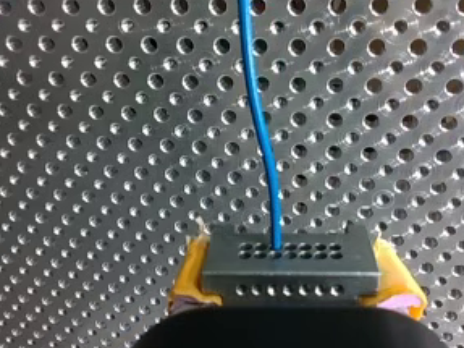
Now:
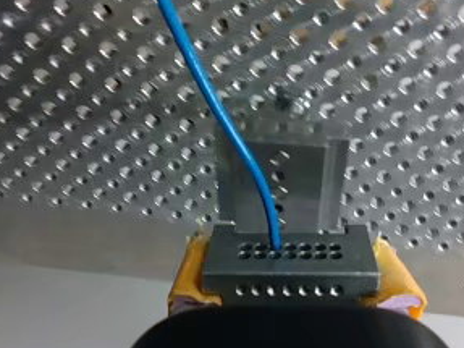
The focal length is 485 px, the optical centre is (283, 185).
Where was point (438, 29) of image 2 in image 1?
out of view
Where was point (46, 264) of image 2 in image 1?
out of view
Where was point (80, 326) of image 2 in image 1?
out of view
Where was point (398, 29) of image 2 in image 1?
out of view
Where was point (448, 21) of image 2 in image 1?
out of view
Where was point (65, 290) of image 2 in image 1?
out of view
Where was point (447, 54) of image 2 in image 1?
out of view
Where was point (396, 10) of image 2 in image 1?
out of view
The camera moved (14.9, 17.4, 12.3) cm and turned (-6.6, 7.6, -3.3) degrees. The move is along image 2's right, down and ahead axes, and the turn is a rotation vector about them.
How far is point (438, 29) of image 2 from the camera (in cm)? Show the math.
Same point in image 1: out of view, so can't triangulate
Estimated depth ≈ 24.3 cm
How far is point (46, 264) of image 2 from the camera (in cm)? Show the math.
Same point in image 1: out of view, so can't triangulate
Estimated depth ≈ 36.9 cm
